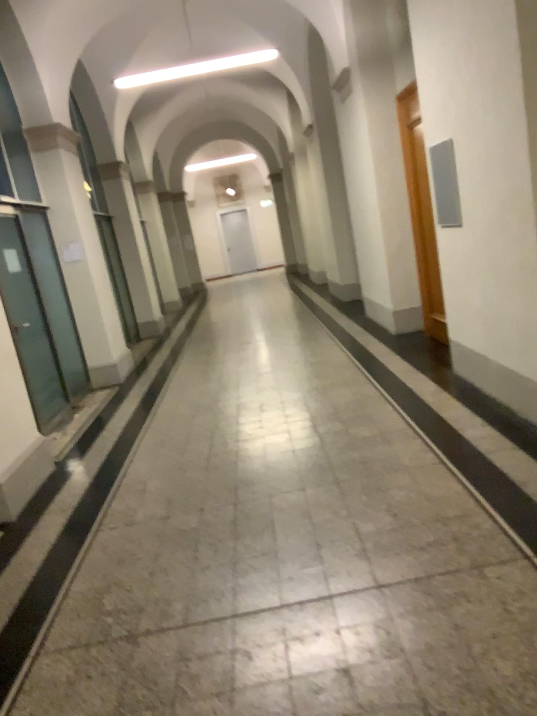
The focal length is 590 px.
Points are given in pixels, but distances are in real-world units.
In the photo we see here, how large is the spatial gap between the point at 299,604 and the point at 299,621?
0.33 feet

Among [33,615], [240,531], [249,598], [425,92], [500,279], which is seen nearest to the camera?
[249,598]

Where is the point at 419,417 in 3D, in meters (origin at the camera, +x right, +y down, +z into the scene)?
(1.06, 0.46, 4.07)

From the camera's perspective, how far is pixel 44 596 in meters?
2.78

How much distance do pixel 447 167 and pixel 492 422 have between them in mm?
1834

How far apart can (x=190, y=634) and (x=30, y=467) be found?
2.32m

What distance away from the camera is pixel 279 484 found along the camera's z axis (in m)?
3.48

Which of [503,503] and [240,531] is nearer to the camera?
[503,503]

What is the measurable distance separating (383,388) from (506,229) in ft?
5.88

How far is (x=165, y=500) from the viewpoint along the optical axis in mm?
3566

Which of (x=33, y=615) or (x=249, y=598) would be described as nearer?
(x=249, y=598)

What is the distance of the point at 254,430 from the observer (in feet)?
14.7

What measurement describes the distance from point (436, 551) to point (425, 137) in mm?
3317

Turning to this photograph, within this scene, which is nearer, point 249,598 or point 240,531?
point 249,598

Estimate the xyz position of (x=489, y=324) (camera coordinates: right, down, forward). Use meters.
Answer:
(1.50, -0.17, 3.95)

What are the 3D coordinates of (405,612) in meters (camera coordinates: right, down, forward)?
(0.52, 0.98, 2.18)

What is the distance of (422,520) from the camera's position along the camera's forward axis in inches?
110

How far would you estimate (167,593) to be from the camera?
260 centimetres

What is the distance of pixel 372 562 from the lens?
253 cm

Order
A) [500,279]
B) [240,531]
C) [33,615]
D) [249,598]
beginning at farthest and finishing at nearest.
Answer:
[500,279] → [240,531] → [33,615] → [249,598]

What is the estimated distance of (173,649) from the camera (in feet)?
7.33

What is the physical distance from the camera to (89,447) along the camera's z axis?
4.76m

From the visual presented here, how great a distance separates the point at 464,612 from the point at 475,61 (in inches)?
118
